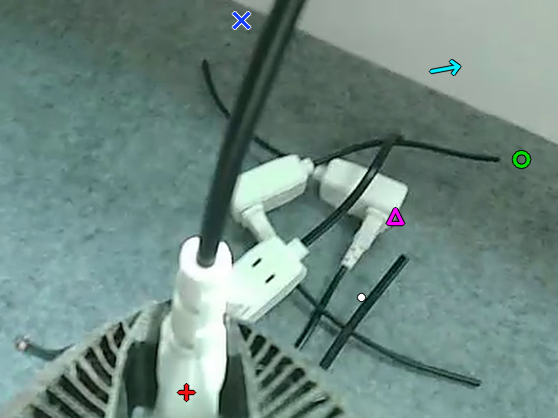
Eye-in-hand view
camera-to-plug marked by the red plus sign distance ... 4 inches
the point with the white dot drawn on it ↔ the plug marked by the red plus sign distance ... 11 inches
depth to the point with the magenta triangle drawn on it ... 16 inches
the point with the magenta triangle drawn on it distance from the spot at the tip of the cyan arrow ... 5 inches
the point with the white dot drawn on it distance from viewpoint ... 15 inches
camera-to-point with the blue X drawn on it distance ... 19 inches
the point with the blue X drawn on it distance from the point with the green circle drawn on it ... 9 inches
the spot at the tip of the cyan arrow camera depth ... 18 inches
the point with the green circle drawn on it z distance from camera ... 18 inches
